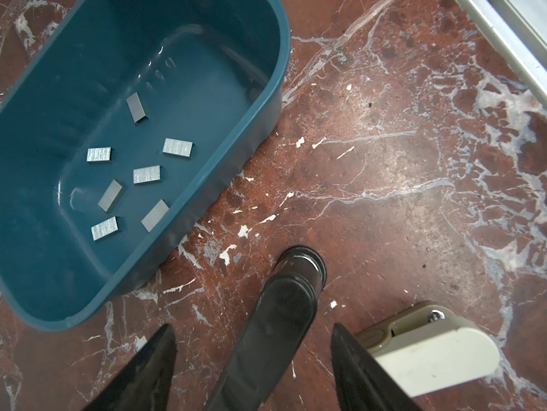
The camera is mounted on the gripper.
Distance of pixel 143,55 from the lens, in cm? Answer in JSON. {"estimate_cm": 20.6}
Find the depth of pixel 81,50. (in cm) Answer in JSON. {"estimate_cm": 17.0}
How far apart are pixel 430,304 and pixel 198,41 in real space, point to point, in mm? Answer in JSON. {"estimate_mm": 270}
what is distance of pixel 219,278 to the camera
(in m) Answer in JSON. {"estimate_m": 0.185}
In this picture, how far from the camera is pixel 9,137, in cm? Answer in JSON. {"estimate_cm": 16.6}
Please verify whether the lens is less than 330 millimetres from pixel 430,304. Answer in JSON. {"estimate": true}
